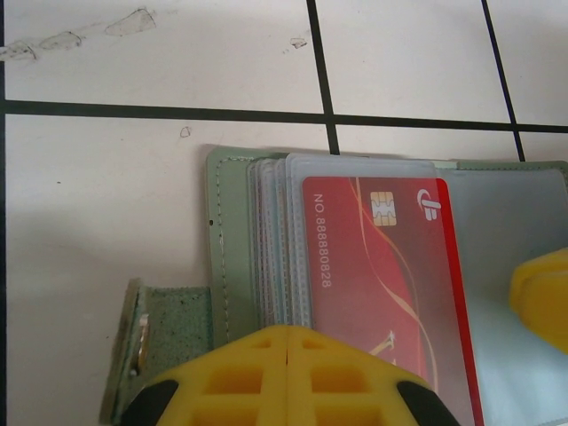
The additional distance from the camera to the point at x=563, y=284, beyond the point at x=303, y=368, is 2.2 cm.
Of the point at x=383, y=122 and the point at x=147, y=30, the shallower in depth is the point at x=147, y=30.
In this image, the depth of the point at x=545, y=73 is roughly 18.1 cm.
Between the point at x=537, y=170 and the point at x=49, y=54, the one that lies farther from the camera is the point at x=537, y=170.
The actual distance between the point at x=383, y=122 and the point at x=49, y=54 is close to 11.2 cm.
